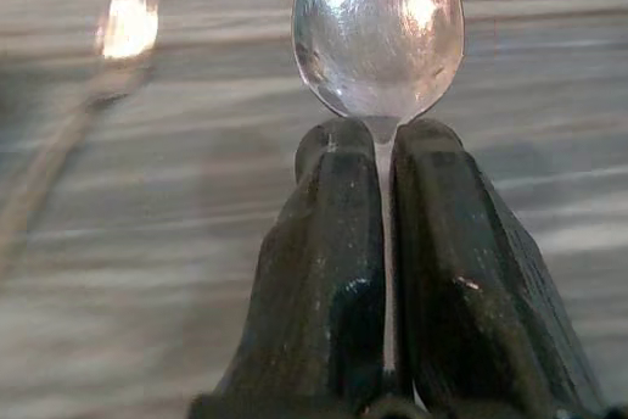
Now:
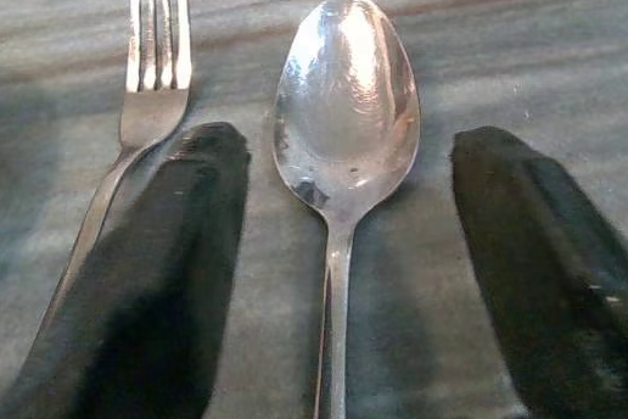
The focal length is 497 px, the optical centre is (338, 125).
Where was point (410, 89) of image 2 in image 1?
moved
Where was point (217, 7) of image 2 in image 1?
[167, 28]
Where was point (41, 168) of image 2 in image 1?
[34, 107]
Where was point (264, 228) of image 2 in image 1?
[169, 139]
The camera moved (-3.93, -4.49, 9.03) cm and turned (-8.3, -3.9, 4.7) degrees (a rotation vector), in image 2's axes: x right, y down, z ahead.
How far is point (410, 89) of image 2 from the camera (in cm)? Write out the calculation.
Same point in image 1: it moved, so can't triangulate
Depth by eye ≈ 13.2 cm
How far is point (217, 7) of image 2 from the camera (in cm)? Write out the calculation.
Same point in image 1: (167, 28)
Lens distortion: small
Without the rotation = (167, 28) rotated by (8.3, 3.9, -4.7) degrees = (188, -33)
Disparity in y = -33 − 7 = -40 px
Pixels from centre = -33 − 125 = -158 px
Depth = (focal length × move down − pixels from centre × move ahead) / disparity = (497 × (-4.49) − (-158) × 9.03) / (-40) = (-2231.53 − (-1426.74)) / (-40) = -804.79 / (-40) = 20.1 cm
